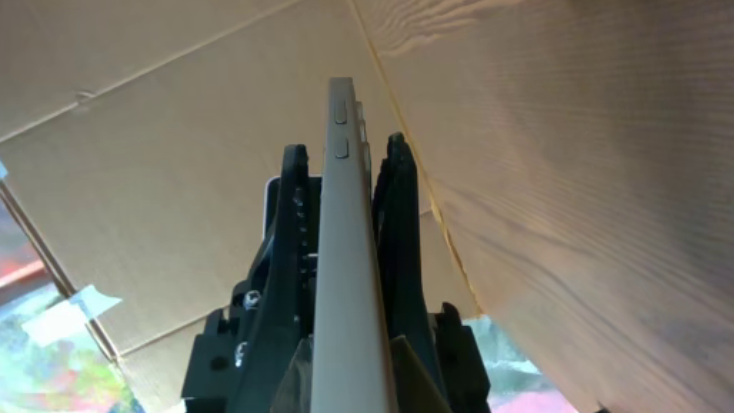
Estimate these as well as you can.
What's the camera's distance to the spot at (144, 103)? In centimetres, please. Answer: 65.3 cm
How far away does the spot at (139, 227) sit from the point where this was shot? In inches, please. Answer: 27.2 in
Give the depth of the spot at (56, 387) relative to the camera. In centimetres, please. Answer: 72.9 cm
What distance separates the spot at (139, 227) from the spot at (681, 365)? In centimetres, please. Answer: 67.6 cm
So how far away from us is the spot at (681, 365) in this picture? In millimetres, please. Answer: 294 mm
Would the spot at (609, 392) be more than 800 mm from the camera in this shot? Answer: No
